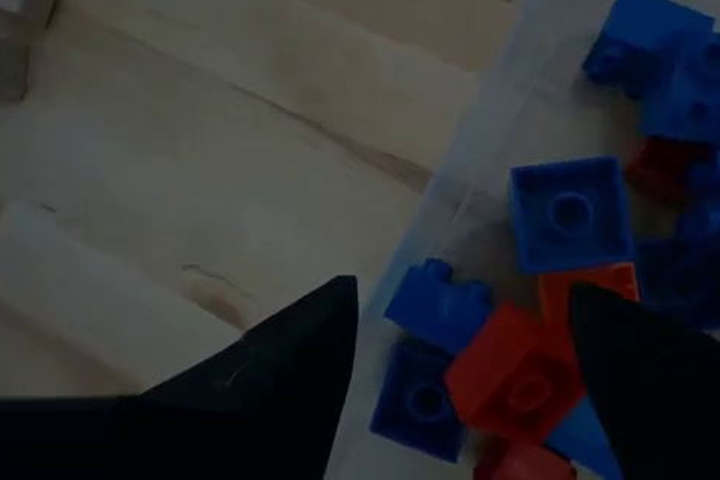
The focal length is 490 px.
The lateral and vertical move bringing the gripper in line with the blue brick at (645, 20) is 6.4 cm right and 5.8 cm up.
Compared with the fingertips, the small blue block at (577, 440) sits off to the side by 3.7 cm right.
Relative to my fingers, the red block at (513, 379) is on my right.
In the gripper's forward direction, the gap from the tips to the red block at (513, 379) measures 1.7 cm.
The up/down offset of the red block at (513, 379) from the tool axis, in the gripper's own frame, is 3.7 cm down.
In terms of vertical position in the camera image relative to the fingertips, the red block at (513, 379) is further down.
